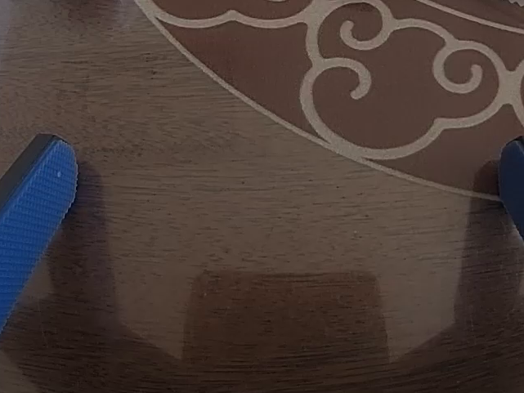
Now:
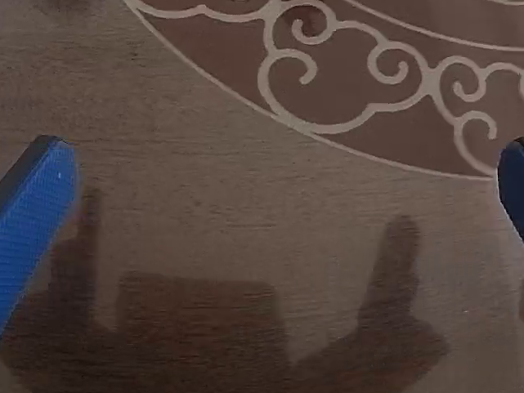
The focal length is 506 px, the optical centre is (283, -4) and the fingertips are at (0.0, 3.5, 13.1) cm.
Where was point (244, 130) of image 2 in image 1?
[283, 158]
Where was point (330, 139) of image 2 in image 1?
[388, 165]
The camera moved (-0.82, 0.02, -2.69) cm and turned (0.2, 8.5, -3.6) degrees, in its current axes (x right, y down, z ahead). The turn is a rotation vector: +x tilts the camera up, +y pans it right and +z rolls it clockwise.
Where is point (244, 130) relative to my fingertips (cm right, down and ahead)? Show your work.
In image 1: (283, 158)
Lens distortion: small
Without the rotation = (283, 158) rotated by (-0.2, -8.5, 3.6) degrees = (197, 159)
Shift in x = 197 − 244 = -47 px
Pixels from centre = 197 − 283 = -86 px
Depth = (focal length × move right − pixels from centre × move ahead) ÷ shift = (506 × (-0.82) − (-86) × (-2.69)) ÷ (-47) = (-414.92 − 231.34) ÷ (-47) = -646.26 ÷ (-47) = 13.8 cm
Right of the camera = (x − centre x) × depth ÷ focal length = (244 − 283) × 13.8 ÷ 506 = -1.1 cm
Down from the camera = (y − centre y) × depth ÷ focal length = (130 − (-4)) × 13.8 ÷ 506 = 3.7 cm
Offset = (right, down, depth) − fingertips = (-1.1, 3.7, 13.8) − (0.0, 3.5, 13.1) = (-1.1, 0.2, 0.7) cm
Between the fingers? maybe
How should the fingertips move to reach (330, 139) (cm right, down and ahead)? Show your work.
In image 1: (388, 165)
Lens distortion: too large to triangulate
Depth ≈ 14.3 cm
Right of the camera ≈ 1.4 cm
Down from the camera ≈ 4.2 cm
Offset = (right, down, depth) − fingertips = (1.4, 4.2, 14.3) − (0.0, 3.5, 13.1) = (1.4, 0.7, 1.2) cm
Between the fingers? maybe
